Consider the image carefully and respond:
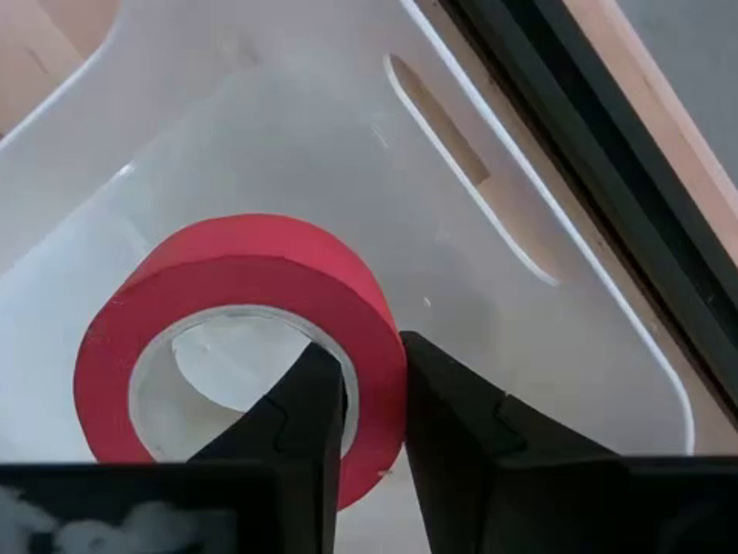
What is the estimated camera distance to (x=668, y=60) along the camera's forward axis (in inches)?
5.95

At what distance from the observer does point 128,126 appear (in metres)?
0.138

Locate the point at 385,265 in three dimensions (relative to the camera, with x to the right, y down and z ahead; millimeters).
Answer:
(5, -4, 160)

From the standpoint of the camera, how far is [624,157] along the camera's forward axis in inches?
5.86

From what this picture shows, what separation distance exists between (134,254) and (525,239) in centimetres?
12.3

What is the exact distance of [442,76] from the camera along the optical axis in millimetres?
145

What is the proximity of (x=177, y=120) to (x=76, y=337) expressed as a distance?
0.261 ft

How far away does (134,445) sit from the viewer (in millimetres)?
94

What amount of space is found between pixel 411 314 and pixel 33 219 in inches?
4.69

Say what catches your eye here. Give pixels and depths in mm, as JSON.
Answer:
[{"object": "red tape roll", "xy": [226, 293], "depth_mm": 86}]

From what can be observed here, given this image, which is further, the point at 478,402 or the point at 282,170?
the point at 282,170

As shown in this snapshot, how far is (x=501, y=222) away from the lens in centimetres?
15.8

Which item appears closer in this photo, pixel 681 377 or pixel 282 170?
pixel 282 170

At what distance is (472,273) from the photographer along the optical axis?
162 mm

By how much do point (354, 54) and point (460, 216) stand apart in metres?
0.057

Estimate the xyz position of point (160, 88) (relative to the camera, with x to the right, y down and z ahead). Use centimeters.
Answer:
(-6.0, -5.4, 13.9)

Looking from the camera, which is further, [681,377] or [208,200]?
[681,377]

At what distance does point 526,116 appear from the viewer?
14.9 centimetres
